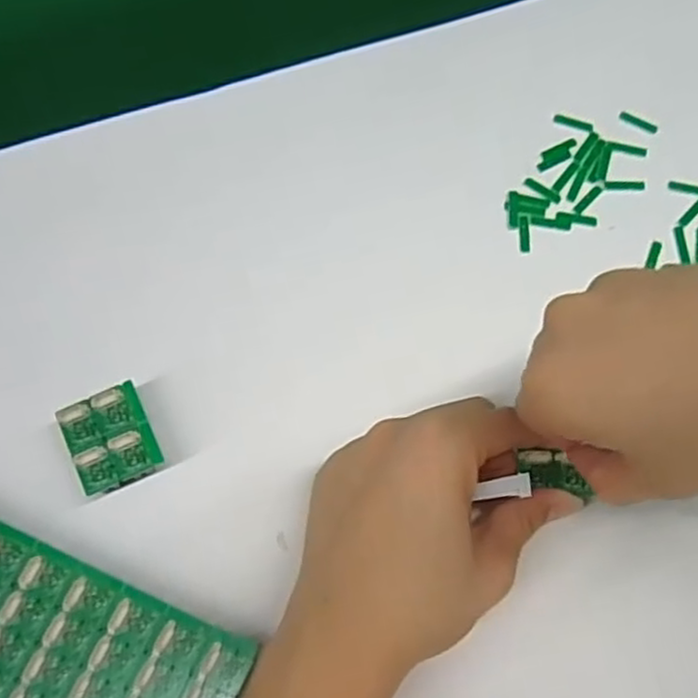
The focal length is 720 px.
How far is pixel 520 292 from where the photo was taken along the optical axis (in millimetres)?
368

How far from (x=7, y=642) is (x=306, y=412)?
0.557ft

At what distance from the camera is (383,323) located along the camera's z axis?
0.384 metres

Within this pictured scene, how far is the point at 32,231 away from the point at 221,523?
0.181 meters

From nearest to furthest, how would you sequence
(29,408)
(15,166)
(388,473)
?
(388,473)
(29,408)
(15,166)

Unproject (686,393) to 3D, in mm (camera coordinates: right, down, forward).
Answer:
(98, 14, 206)

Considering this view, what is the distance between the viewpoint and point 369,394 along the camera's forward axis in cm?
37.1

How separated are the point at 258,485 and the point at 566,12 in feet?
1.022

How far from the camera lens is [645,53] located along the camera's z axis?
0.413m

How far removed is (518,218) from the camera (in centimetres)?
37.7

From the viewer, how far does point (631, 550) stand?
30.6cm

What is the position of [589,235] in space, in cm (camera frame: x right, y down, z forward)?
(12.3, -5.5, 37.5)

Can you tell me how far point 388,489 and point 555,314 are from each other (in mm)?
88

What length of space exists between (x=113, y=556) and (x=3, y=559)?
4.5 centimetres

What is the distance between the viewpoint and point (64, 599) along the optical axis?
294 millimetres

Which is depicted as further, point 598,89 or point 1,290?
point 598,89

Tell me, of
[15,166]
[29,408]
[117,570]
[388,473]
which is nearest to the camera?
[388,473]

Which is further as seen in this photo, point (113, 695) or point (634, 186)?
point (634, 186)

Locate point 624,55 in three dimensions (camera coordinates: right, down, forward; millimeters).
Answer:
(152, -158, 416)

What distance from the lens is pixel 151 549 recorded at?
0.326 metres

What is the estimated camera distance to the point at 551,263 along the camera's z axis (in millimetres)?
369

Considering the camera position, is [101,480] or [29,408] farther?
[29,408]

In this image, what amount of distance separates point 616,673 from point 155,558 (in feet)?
0.689
